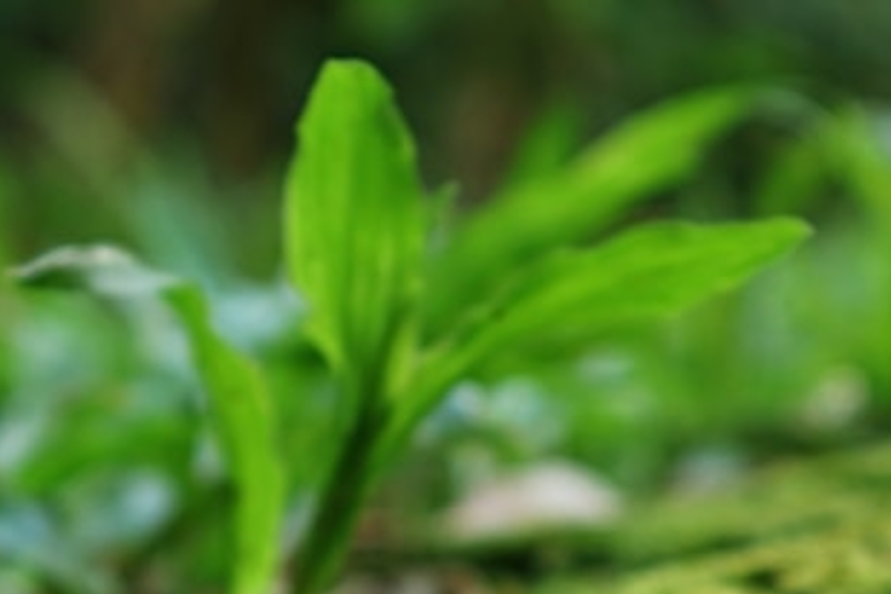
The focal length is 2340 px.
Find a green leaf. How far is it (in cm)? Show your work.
Location: (598, 298)
Opposite edges: (396, 410), (803, 223)
Span in pixels = √((803 − 396)² + (410 − 223)²) = 448 px
Real span ≈ 4.6 cm
Depth = focal length × real span ÷ span in pixels = 2340 × 4.6 ÷ 448 = 24.0 cm
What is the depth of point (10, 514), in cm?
30.2
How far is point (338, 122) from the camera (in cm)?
23.2
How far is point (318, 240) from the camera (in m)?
0.24
